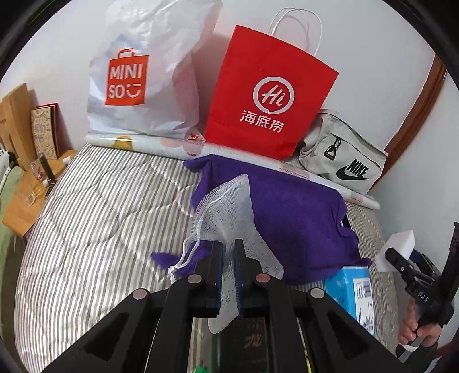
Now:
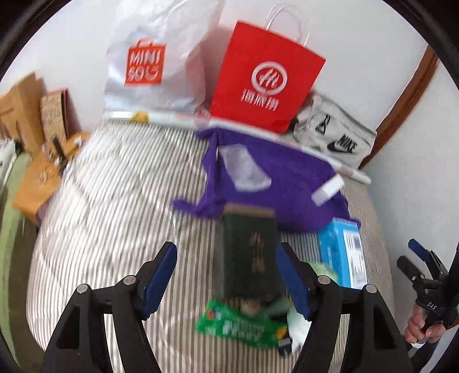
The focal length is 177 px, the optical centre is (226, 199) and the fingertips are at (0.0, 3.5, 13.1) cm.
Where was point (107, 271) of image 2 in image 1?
[86, 327]
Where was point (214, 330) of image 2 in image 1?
out of view
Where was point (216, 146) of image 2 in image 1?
[209, 179]
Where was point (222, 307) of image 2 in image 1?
out of view
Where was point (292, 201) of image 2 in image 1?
[297, 244]
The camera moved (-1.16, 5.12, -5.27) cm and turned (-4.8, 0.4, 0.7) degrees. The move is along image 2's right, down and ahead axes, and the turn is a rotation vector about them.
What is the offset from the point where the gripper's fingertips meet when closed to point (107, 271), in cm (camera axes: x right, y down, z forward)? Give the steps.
Match in image 1: (86, 327)
Lens distortion: too large to triangulate
Depth ≈ 19.1 cm
Right of the camera ≈ -16.7 cm
Down from the camera ≈ 10.2 cm
From the fingertips = (right, down, depth) - fingertips = (-16.7, 10.2, 19.1) - (0.0, 3.5, 13.1) = (-16.7, 6.7, 6.0) cm
Between the fingers? no
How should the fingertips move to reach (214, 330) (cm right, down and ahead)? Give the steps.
Match in image 1: out of view, so can't triangulate
Depth ≈ 18.9 cm
Right of the camera ≈ -1.7 cm
Down from the camera ≈ 17.7 cm
From the fingertips = (right, down, depth) - fingertips = (-1.7, 17.7, 18.9) - (0.0, 3.5, 13.1) = (-1.7, 14.2, 5.8) cm
Between the fingers? no
